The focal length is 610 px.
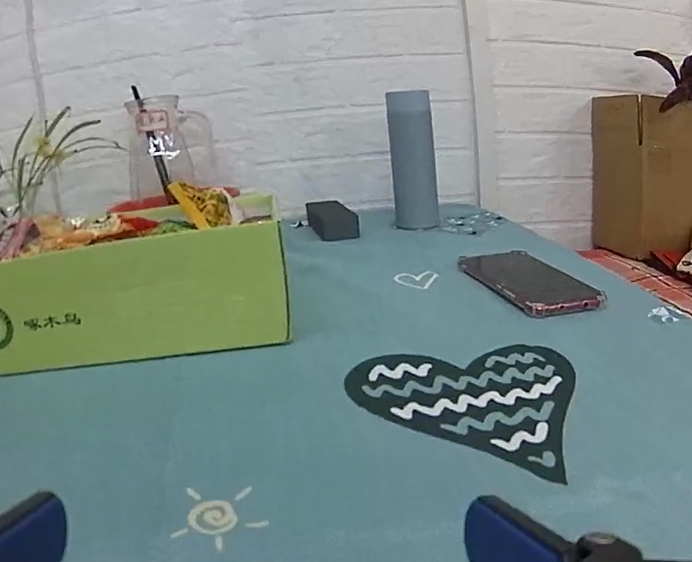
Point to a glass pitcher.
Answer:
(168, 154)

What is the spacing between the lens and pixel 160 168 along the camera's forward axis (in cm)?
82.9

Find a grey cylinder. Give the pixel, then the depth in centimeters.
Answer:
(413, 160), 79.2 centimeters

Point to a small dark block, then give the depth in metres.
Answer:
(333, 220), 0.770 metres

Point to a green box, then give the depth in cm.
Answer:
[113, 319], 41.9 cm

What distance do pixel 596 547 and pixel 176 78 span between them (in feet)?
2.99

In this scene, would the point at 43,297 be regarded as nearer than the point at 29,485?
No

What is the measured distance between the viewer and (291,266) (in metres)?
0.66

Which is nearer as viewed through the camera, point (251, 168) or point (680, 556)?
point (680, 556)

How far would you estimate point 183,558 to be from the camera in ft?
0.75

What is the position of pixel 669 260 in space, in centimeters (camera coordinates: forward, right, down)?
(83.7, 49.1, -4.4)

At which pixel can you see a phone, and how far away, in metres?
[530, 283], 0.521 metres

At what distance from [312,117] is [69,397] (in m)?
0.65

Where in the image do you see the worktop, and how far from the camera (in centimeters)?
[253,430], 32.9 centimeters

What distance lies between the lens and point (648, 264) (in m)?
0.87

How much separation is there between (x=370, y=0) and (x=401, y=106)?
23.4 cm

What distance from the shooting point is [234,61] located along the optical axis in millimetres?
879

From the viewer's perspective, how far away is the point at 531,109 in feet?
3.13

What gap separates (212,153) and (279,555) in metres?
0.69

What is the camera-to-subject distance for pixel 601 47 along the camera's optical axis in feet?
3.07

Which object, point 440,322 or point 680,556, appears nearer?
point 680,556

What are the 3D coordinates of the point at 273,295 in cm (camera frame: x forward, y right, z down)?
(42.7, -5.1, 1.0)

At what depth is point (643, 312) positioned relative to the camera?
0.46 meters
